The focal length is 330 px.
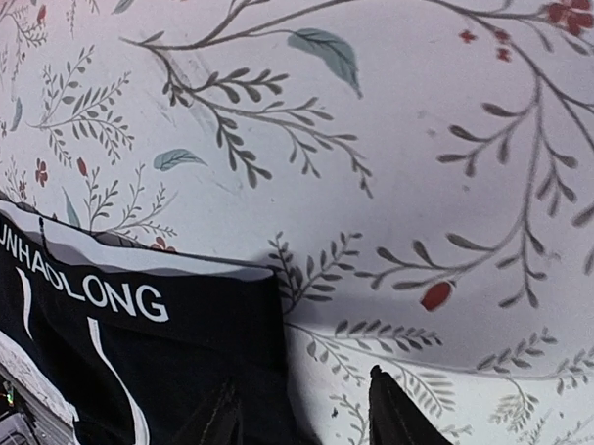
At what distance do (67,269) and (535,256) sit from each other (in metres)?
0.208

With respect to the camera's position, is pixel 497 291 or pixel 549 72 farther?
pixel 497 291

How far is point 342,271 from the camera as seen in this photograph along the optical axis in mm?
102

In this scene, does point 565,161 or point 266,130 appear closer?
point 565,161

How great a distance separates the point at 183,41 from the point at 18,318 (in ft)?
0.901

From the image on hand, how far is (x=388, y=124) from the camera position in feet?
0.281

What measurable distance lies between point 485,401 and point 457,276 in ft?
0.177

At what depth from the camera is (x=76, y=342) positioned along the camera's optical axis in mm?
177

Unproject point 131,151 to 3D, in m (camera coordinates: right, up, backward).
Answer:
(-0.066, 0.028, -0.120)

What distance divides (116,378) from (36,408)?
14.01 inches

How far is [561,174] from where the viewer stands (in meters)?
0.071

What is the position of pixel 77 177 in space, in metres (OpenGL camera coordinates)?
(-0.107, 0.022, -0.138)

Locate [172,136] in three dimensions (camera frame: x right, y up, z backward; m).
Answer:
(-0.045, 0.031, -0.111)

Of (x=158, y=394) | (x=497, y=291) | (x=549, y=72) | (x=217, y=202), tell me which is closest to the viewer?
(x=549, y=72)

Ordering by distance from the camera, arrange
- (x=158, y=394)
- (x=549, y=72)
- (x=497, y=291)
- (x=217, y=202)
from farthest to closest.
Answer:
(x=158, y=394)
(x=217, y=202)
(x=497, y=291)
(x=549, y=72)

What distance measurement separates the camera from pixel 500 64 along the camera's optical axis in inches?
2.75

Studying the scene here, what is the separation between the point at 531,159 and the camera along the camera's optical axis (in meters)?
0.074

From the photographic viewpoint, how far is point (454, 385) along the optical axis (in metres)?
0.099

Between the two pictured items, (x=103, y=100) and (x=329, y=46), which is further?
(x=103, y=100)

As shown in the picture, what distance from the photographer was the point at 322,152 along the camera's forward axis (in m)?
0.094

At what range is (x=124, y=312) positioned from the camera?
0.141 m

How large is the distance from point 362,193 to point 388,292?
0.032 meters

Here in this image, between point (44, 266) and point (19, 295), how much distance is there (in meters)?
0.084
